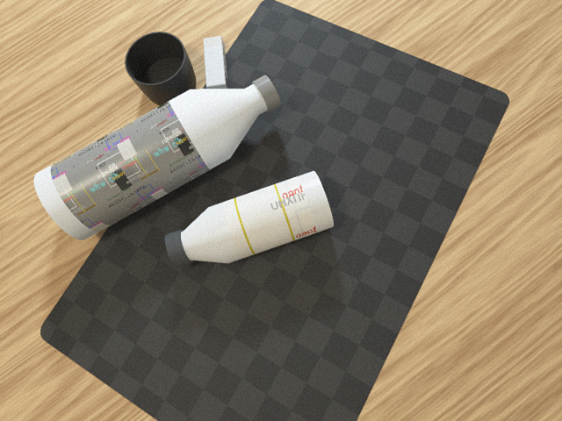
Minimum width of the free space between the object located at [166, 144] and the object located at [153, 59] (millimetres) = 23
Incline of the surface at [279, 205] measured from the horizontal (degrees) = 2
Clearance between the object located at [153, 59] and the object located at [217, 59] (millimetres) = 12
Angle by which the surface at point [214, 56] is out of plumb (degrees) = 90
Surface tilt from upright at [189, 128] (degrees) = 68
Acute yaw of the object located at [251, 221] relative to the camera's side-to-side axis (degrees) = 19
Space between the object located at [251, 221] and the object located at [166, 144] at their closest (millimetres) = 33
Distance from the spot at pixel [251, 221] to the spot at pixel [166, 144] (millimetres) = 93
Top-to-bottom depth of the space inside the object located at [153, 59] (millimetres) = 35
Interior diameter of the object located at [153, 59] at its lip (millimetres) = 55
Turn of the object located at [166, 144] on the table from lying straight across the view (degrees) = 30
